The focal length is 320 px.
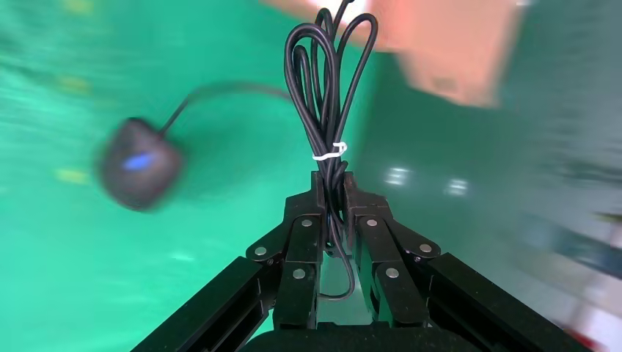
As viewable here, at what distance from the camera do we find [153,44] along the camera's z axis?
0.32 m

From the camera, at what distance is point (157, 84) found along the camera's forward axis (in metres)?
0.33

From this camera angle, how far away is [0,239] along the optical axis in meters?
0.27

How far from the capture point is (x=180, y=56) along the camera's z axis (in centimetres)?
33.5

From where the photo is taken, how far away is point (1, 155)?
0.26 m

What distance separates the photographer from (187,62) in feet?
1.12
